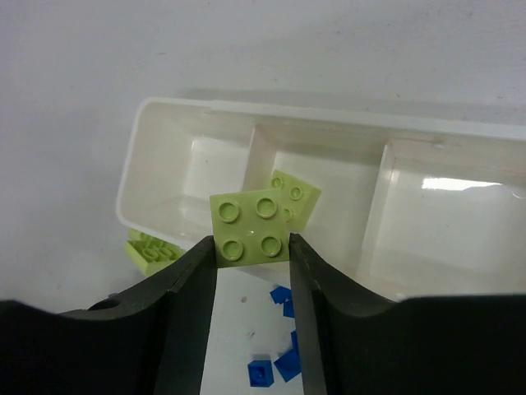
Is the measured width of the lime-green lego seen at [251, 234] below 0.01 meters? (Y/N)
Answer: N
With the lime-green lego seen at [251, 234] as the destination, does the white three-part container seen at [419, 214] travel closer to the camera or farther from the camera?
Answer: closer
Should the white three-part container seen at [419, 214] be moved right or left so that it lands in the horizontal middle of the photo?
Answer: left
